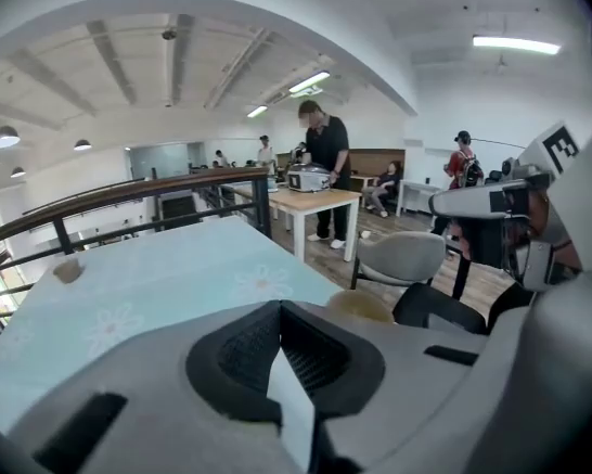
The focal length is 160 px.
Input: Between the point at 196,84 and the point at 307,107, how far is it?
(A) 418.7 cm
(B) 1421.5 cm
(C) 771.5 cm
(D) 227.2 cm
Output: A
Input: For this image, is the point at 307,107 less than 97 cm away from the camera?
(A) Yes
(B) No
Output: B
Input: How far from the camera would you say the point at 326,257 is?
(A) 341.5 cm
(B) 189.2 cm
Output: B
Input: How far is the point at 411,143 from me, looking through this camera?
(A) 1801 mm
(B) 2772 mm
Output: B
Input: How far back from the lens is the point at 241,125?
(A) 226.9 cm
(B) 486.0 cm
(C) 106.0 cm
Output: B
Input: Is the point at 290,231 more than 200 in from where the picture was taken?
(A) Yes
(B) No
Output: B
